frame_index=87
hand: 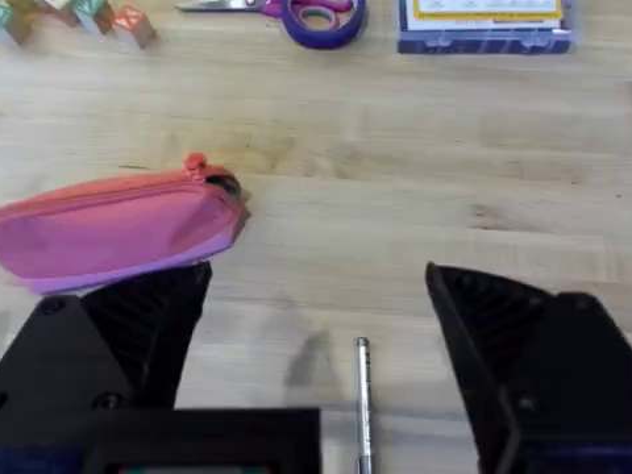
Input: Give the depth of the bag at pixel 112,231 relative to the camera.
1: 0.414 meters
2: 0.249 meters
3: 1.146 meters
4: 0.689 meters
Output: 1
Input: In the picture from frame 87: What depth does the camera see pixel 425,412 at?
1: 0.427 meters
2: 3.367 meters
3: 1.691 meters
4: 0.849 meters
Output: 1
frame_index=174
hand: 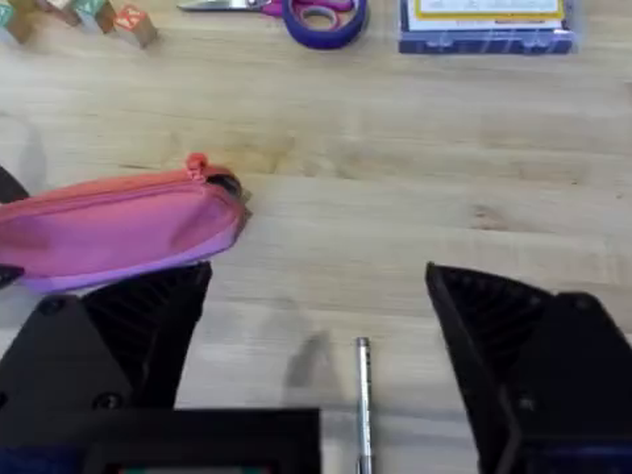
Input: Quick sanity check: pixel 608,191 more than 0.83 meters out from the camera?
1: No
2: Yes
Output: 1
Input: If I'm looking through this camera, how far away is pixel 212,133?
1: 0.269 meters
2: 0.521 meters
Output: 2
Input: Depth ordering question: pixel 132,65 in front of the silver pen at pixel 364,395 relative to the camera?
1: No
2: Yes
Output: 1
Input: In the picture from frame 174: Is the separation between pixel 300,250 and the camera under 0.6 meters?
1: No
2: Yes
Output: 2
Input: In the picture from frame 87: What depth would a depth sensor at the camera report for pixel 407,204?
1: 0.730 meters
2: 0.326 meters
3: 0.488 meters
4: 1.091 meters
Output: 3
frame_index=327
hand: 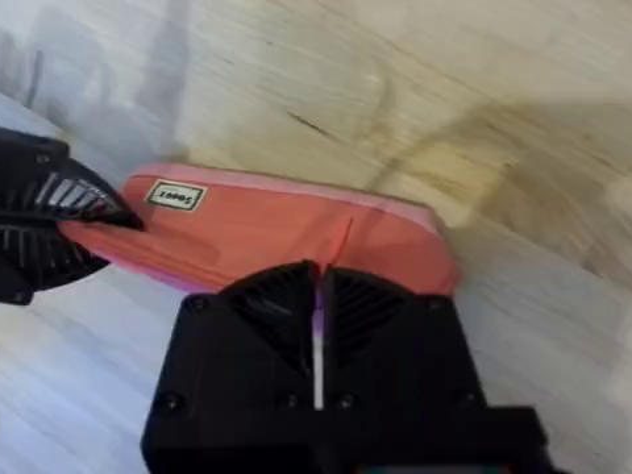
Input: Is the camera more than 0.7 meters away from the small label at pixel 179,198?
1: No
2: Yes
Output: 1
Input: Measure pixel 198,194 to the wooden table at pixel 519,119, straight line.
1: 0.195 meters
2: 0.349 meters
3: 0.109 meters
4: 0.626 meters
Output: 1
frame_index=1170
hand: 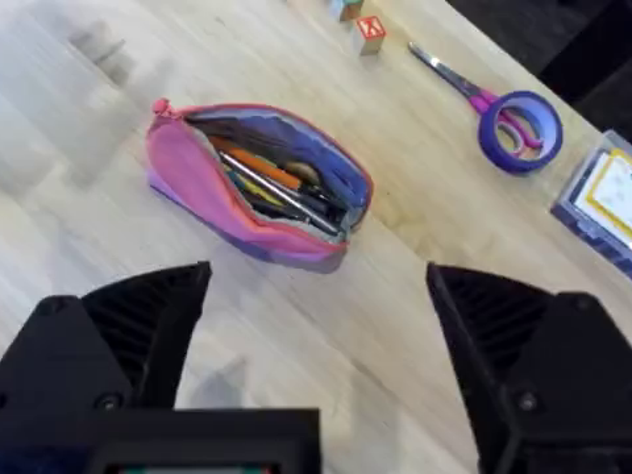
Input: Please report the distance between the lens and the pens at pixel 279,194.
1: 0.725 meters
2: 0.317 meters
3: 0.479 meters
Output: 3
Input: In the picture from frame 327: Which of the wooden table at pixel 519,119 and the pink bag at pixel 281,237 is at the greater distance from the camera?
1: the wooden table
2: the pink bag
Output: 1
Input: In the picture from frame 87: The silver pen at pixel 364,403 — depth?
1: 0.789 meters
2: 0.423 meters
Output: 2
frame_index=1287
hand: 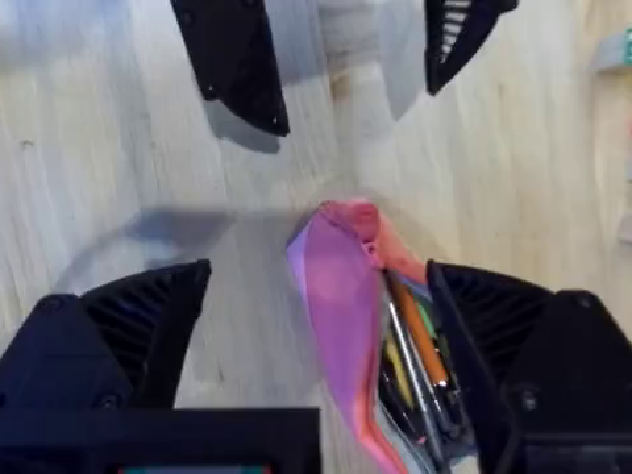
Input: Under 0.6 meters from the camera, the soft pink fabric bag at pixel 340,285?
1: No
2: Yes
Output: 2
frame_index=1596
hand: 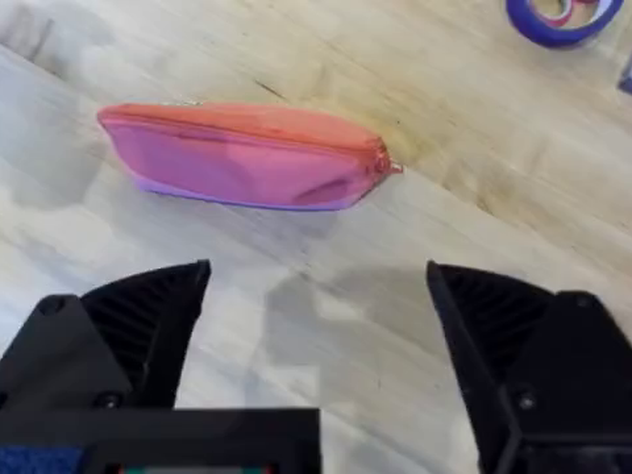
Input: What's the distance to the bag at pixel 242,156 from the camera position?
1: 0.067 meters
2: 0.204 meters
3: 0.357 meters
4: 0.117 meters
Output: 3
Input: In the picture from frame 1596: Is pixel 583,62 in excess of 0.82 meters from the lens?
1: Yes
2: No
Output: 2
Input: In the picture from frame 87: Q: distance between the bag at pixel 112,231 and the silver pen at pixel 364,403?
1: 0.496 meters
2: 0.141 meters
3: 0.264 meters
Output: 3
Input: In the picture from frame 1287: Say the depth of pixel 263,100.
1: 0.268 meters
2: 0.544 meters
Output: 1
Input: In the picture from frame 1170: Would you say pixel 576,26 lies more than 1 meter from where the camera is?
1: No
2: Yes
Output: 2
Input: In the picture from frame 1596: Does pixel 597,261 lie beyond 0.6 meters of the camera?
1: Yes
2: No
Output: 2
